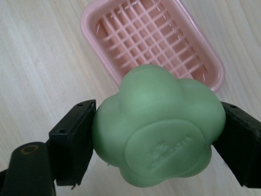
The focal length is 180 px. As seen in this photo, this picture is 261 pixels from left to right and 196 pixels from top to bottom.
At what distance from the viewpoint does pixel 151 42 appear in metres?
0.167

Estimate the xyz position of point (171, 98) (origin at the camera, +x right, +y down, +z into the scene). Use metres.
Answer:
(0.015, 0.000, 0.065)

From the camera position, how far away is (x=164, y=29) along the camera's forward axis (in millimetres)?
166

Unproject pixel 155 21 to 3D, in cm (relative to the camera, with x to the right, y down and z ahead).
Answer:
(2.4, -7.2, 16.6)

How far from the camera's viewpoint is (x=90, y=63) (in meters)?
0.180

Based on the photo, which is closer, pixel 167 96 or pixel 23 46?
pixel 167 96

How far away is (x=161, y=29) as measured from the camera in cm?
16.6

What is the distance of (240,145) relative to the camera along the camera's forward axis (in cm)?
7.1

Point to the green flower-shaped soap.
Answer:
(159, 131)

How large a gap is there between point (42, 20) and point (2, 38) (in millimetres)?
45

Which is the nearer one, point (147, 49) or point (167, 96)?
point (167, 96)

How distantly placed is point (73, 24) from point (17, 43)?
0.060m

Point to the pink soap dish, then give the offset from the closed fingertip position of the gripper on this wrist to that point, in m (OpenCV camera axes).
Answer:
(152, 42), offset (0.009, -0.058, 0.055)

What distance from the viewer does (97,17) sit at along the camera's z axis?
6.01 inches

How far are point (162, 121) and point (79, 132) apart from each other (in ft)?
0.110

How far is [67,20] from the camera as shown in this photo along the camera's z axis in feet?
0.593

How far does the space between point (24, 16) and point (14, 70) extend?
0.181 feet

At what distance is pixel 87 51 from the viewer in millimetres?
180

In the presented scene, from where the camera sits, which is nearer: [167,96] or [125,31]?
[167,96]
